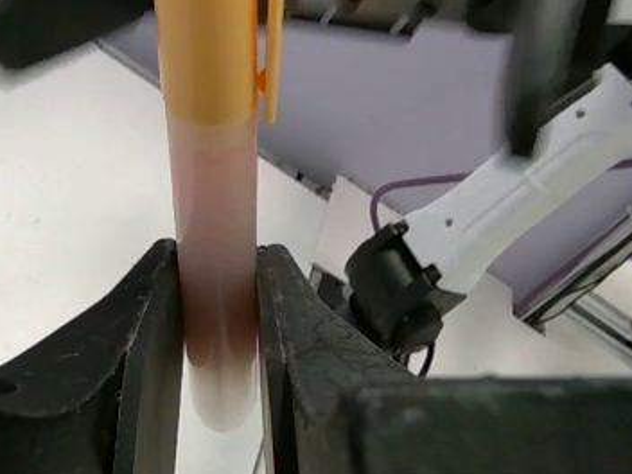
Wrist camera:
The estimated depth of the orange-capped marker @ column 209, row 8 from the camera is 9.4 cm.
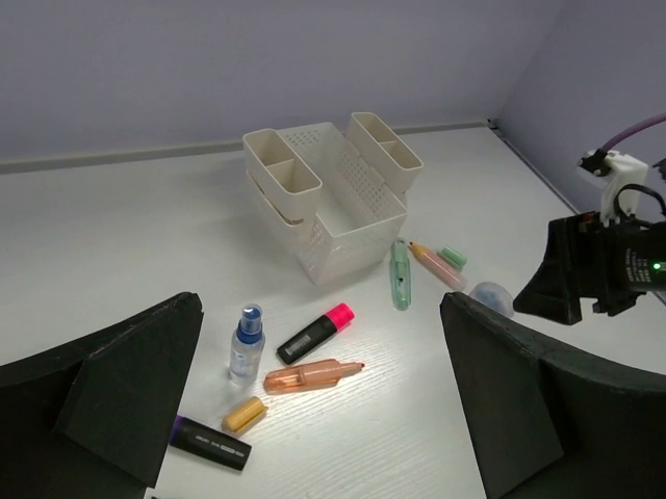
The estimated depth of the blue-capped bottle @ column 247, row 341 from the camera is 36.7 cm.
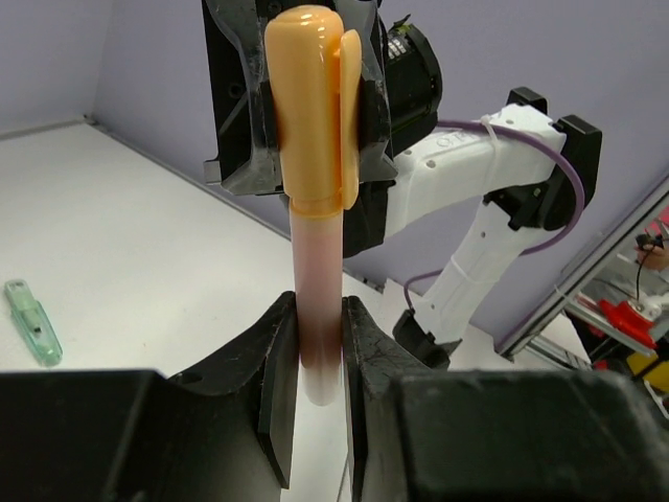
The estimated depth of the orange-capped marker @ column 317, row 246 from the camera is 11.1 cm.
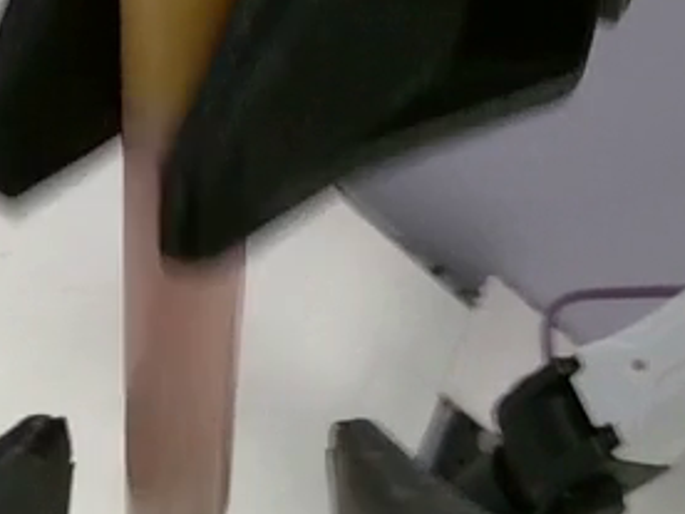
The estimated depth of the pale barrel @ column 182, row 378 from the camera is 12.5 cm.
